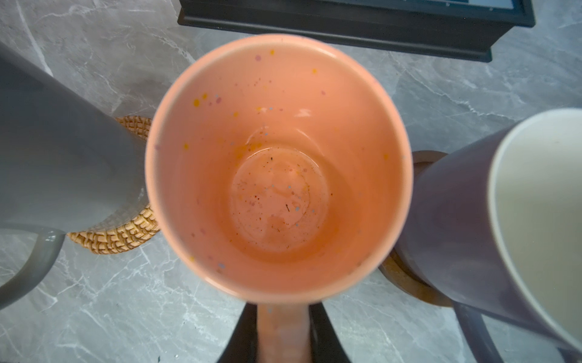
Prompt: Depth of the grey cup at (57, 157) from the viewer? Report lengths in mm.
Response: 93 mm, roughly.

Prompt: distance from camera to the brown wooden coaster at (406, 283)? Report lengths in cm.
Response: The camera is 14.7 cm from the brown wooden coaster at (406, 283).

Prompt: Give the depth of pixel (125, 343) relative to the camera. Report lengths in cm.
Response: It's 14.6 cm away.

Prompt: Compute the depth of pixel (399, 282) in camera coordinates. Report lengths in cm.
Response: Maybe 14.7 cm.

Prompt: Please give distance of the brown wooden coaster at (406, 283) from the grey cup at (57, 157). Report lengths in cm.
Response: Around 21.5 cm, point to point.

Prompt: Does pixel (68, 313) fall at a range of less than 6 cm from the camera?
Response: no

